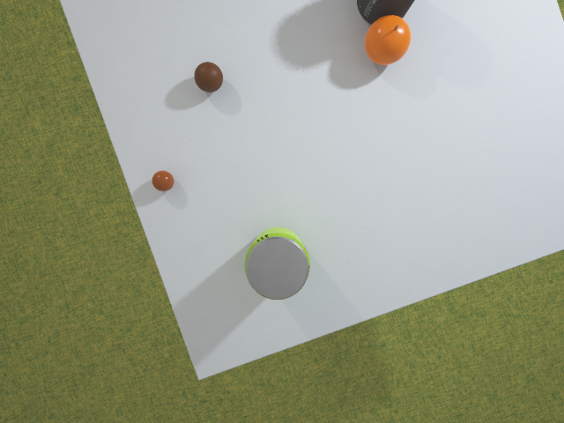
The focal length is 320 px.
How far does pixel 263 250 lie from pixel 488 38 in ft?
1.618

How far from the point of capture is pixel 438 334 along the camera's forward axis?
3.760ft

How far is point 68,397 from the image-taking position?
1137 mm

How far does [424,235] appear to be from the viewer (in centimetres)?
51.2

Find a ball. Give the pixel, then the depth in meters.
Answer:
(163,181), 0.476 meters

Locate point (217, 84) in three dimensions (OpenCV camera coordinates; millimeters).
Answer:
(-96, -189, 475)

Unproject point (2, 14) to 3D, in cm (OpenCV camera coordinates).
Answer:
(-97.3, -68.5, 111.2)

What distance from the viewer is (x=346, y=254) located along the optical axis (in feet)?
1.679

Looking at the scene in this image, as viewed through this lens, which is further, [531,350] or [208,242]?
[531,350]

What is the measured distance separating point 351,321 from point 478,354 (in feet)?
3.060

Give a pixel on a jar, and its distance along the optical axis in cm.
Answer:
(277, 263), 37.5 cm

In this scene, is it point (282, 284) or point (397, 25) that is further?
point (397, 25)

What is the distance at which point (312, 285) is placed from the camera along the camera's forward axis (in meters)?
0.512

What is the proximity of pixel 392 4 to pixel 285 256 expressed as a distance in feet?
1.238

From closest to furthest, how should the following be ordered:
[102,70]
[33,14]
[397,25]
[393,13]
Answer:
1. [397,25]
2. [393,13]
3. [102,70]
4. [33,14]

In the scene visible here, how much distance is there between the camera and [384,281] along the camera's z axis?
0.513 meters

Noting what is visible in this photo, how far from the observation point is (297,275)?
1.232 ft

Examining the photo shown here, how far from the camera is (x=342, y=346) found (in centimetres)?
114.3

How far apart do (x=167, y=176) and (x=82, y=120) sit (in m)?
0.872
